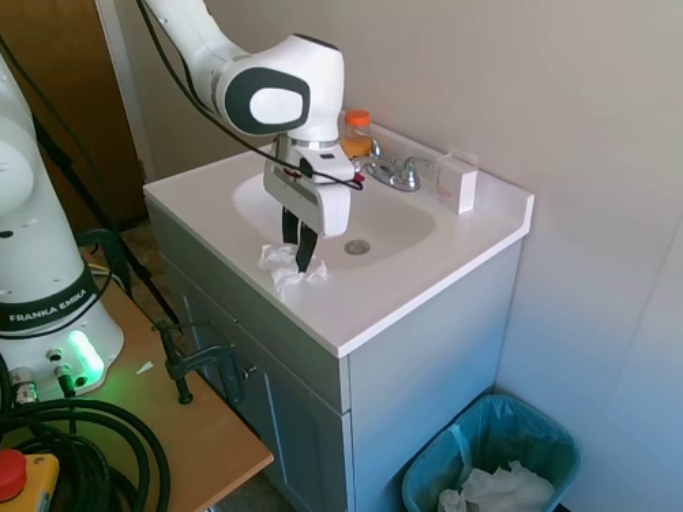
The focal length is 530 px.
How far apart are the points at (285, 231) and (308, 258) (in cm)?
6.1
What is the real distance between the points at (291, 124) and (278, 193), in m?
0.169
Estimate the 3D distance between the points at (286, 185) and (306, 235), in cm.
8.3
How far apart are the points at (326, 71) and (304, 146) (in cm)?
10.5
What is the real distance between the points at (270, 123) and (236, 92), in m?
0.054
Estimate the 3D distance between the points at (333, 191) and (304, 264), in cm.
15.9
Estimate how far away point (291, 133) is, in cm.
73.7
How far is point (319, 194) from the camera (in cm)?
73.2
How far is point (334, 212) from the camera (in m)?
0.745
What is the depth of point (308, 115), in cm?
71.2
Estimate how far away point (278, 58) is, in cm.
67.6
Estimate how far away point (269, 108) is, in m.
0.668
